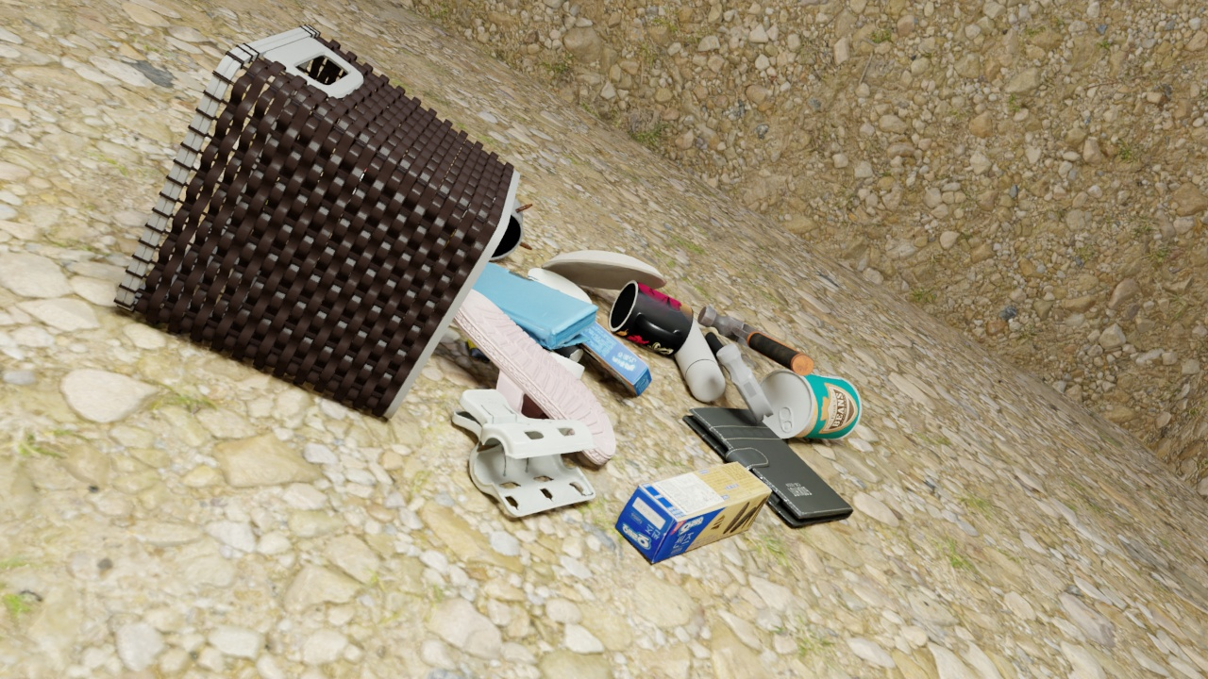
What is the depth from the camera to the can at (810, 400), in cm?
129.2
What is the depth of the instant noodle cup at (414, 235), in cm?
99.0
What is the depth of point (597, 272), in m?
1.28
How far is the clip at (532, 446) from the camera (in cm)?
82.1
